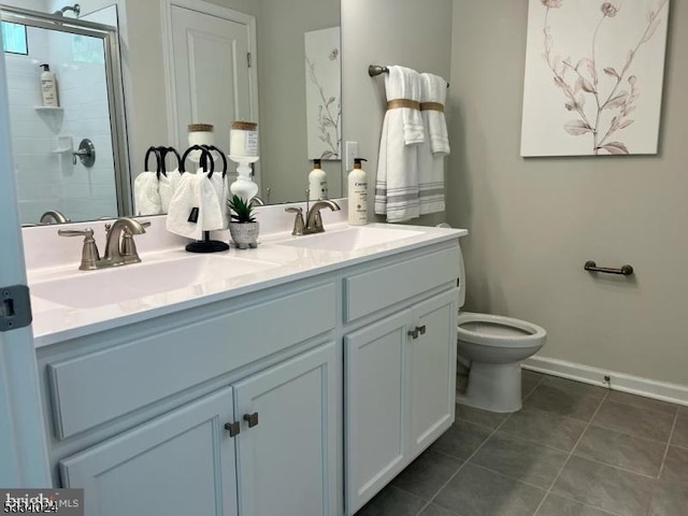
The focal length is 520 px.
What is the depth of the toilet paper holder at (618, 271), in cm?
257.6
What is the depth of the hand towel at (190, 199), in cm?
152.1
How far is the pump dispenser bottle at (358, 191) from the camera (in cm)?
220.3
